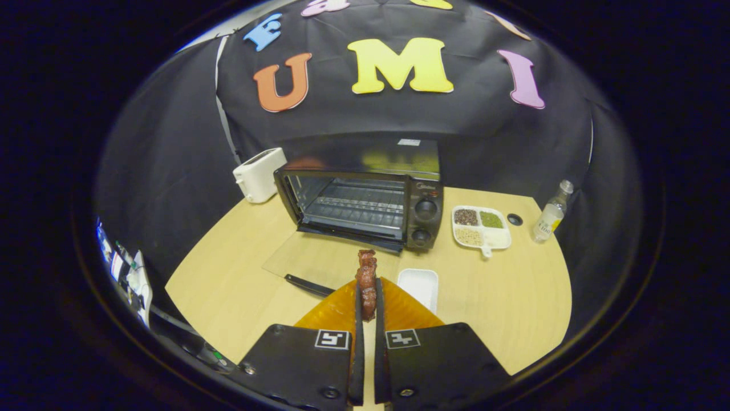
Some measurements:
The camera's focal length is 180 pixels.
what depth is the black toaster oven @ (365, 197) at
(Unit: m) Depth: 0.505 metres.
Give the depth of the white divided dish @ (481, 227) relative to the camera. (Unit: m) Depth: 0.404 metres.
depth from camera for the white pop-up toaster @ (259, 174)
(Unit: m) Maybe 0.566 metres.
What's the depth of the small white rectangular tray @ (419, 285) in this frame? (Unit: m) 0.300 metres.
